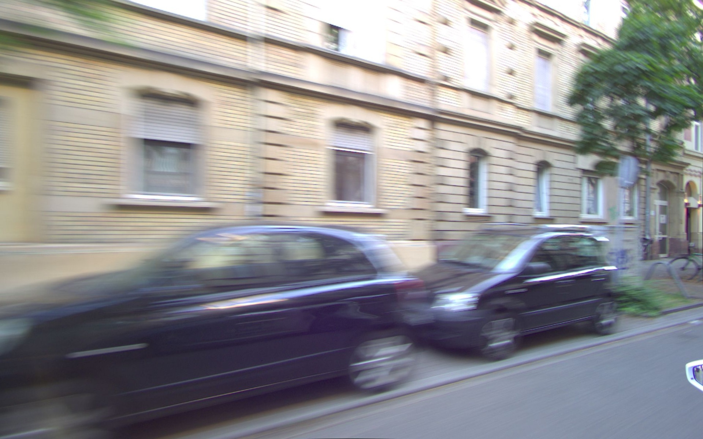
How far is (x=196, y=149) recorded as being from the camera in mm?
7330

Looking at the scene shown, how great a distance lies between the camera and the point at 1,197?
5822mm

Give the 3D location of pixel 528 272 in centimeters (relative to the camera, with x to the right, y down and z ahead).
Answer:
(212, 59, 439)

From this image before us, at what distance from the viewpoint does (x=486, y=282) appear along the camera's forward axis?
430 centimetres

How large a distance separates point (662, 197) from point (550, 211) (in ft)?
30.0

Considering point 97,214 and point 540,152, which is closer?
point 97,214

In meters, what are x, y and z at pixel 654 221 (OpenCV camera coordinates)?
(14.79, -0.04, 17.76)

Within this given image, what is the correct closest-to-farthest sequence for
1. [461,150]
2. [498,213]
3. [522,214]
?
[461,150], [498,213], [522,214]

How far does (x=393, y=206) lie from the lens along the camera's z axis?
360 inches

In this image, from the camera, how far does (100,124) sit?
248 inches

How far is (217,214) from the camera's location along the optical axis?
7276 mm

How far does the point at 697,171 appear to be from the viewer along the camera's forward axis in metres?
18.5

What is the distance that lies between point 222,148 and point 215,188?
787mm

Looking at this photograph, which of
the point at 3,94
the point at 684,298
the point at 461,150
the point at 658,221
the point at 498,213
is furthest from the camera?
the point at 658,221

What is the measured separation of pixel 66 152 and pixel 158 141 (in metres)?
1.53

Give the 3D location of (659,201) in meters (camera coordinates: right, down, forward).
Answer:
(14.42, -0.94, 17.04)

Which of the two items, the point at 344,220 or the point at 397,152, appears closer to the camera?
the point at 344,220

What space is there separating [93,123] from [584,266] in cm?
819

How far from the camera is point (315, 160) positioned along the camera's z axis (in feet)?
26.7

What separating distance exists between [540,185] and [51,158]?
13546 millimetres

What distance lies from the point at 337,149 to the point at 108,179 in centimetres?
463

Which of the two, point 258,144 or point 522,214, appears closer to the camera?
point 258,144

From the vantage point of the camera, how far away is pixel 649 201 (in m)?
15.9
